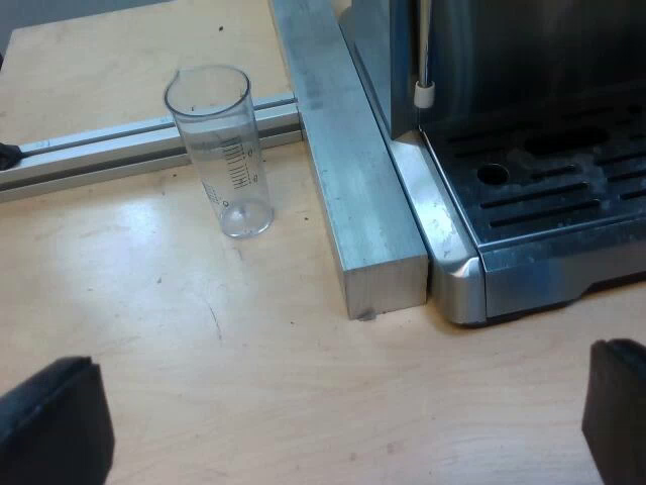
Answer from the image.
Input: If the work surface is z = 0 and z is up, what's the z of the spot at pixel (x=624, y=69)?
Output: 6.9 cm
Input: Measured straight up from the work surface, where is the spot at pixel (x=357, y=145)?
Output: 5.1 cm
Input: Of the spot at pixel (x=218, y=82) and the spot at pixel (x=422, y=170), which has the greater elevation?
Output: the spot at pixel (x=218, y=82)
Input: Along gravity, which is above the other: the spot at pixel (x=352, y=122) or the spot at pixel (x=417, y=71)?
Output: the spot at pixel (x=417, y=71)
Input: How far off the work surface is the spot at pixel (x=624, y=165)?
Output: 5.6 cm
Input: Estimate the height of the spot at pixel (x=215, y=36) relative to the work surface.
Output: 0.0 cm
